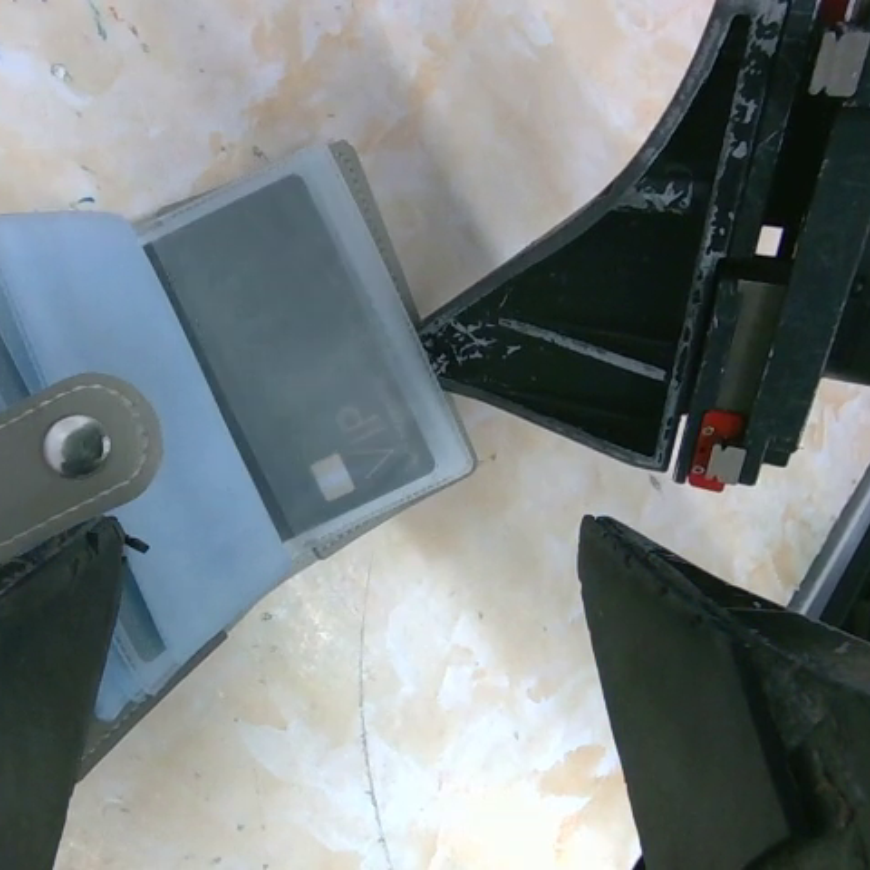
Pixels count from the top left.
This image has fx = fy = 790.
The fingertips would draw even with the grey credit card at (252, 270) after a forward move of 7.8 cm.
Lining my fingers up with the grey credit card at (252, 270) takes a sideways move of 2.4 cm left.
